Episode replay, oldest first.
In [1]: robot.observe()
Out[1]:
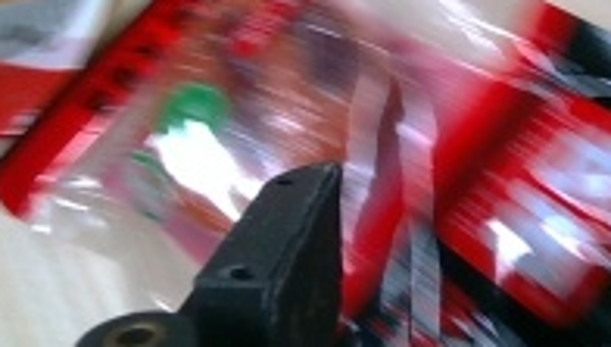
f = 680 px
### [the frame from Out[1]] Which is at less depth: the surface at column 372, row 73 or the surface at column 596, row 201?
The surface at column 596, row 201.

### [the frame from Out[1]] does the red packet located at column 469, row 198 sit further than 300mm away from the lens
No.

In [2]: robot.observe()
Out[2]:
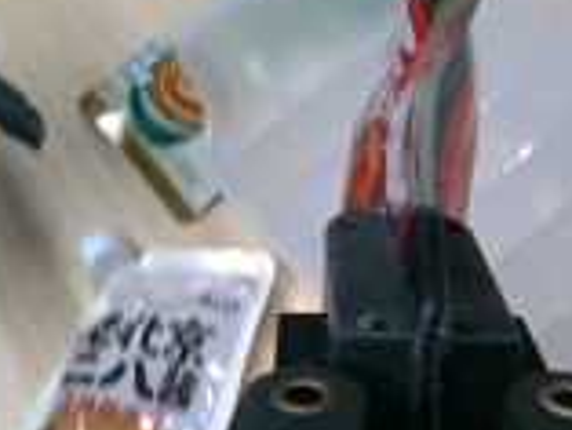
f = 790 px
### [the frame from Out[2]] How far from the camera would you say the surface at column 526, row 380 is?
Roughly 72mm.

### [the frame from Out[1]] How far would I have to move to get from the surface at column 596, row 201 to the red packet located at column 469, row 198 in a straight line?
Roughly 27mm.

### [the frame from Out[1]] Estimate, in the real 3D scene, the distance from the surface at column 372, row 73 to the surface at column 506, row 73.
Roughly 30mm.

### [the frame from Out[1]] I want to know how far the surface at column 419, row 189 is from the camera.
Roughly 146mm.

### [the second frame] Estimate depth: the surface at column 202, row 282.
Roughly 332mm.

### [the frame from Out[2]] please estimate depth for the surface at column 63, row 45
Roughly 480mm.

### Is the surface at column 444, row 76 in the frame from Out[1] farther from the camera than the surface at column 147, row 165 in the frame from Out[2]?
No.

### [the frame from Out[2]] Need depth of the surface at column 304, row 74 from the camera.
Roughly 338mm.

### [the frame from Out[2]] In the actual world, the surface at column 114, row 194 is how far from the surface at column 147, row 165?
Roughly 22mm.

